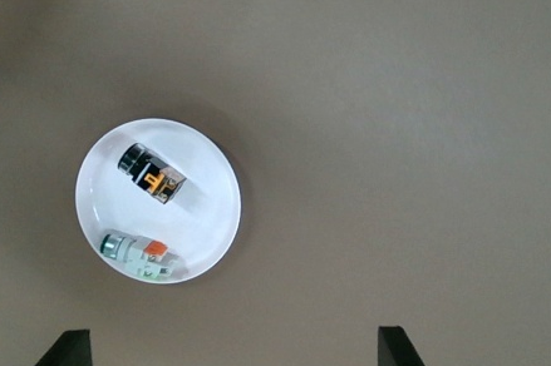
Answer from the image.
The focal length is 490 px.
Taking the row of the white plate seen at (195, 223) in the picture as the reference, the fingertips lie below it.
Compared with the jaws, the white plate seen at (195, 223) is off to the left.
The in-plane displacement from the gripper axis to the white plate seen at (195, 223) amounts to 3 inches left and 2 inches down.
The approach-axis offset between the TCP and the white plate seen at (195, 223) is 15 inches.
